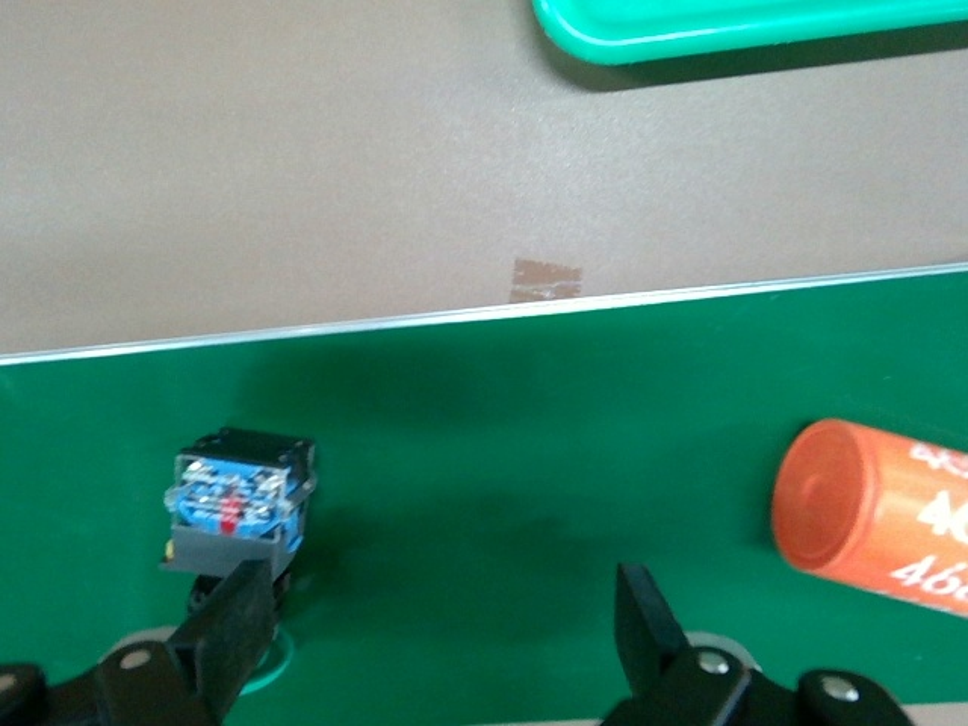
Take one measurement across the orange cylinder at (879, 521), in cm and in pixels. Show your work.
Actual size ≈ 4.5 cm
Endpoints: (861, 588), (902, 438)
Size in pixels = sqrt((902 - 861)^2 + (588 - 438)^2) = 156 px
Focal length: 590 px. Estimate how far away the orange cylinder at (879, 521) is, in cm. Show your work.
Distance from the camera = focal length * actual size / size in pixels = 590 * 4.5 / 156 = 17.0 cm
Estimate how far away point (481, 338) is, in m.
0.18
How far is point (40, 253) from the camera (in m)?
0.26
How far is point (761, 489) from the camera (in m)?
0.19
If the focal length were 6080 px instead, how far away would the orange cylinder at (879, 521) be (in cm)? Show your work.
Distance from the camera = focal length * actual size / size in pixels = 6080 * 4.5 / 156 = 175.4 cm
